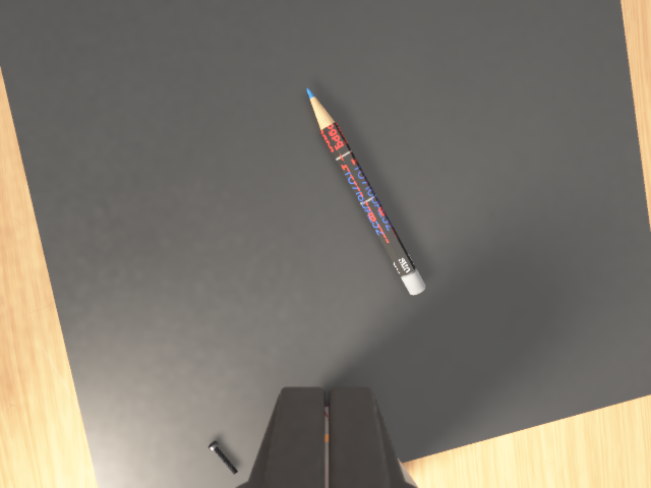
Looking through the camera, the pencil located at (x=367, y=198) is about 12 inches away.
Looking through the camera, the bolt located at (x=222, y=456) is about 12 inches away.
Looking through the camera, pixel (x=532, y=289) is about 14 inches away.
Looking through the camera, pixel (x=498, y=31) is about 13 inches away.
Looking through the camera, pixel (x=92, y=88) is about 11 inches away.
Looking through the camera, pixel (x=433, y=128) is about 13 inches away.
